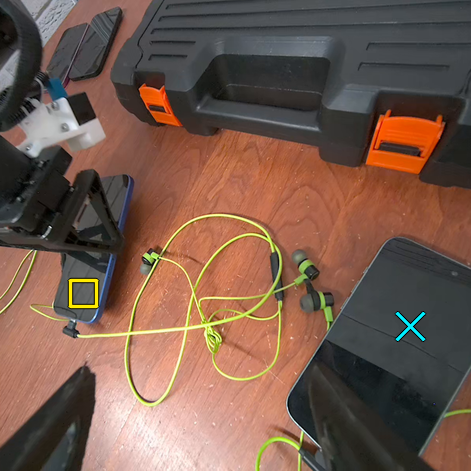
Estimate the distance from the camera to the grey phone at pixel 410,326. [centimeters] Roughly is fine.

About 17 cm.

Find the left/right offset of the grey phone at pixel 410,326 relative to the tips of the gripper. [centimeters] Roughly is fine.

13 cm to the right.

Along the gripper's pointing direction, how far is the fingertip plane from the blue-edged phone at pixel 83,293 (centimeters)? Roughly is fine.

About 15 cm.

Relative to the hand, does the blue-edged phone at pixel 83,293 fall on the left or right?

Left.

